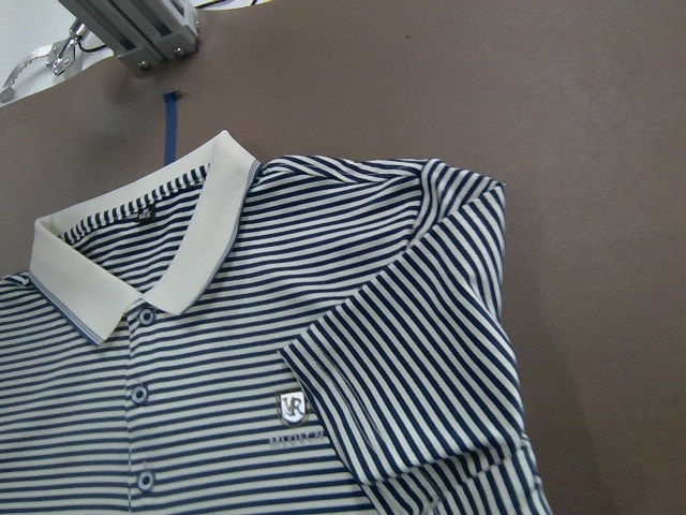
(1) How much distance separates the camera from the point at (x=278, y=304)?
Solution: Estimated at 29.9 cm.
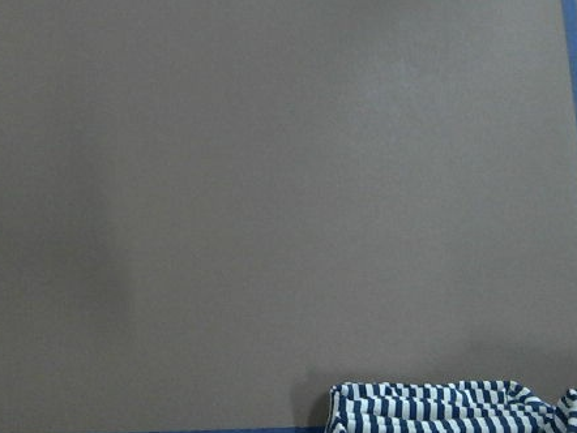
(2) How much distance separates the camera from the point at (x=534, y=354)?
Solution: Estimated at 28.6 cm.
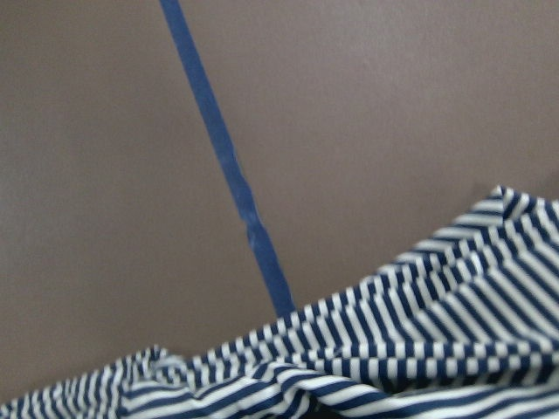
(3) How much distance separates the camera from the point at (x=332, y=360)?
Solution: Estimated at 16.9 cm.
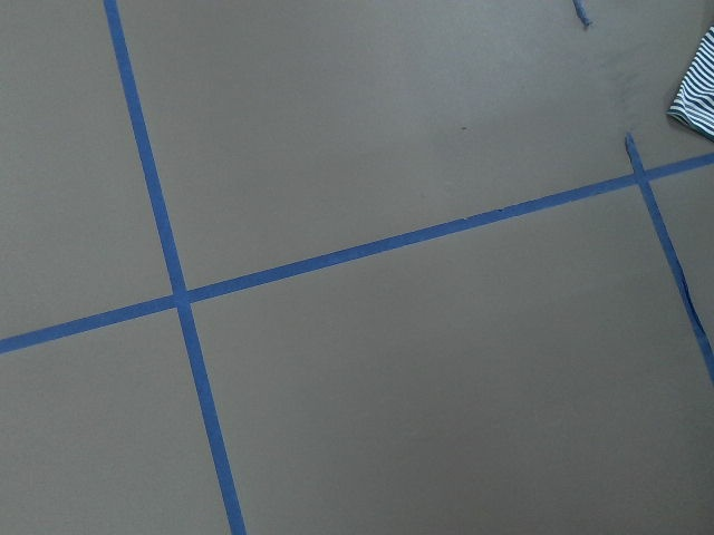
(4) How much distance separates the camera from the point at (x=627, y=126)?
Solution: Estimated at 46.1 cm.
